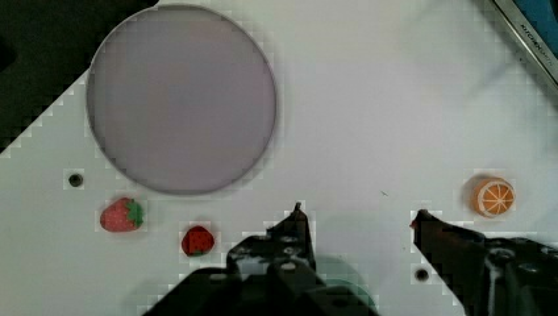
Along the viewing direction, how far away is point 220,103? 55.0 cm.
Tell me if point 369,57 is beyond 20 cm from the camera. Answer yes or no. Yes.
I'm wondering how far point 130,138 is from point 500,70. 51.4 cm.
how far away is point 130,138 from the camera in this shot 53.9 cm.
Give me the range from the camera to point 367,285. 54.8 cm.
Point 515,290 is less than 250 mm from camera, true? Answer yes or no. Yes.
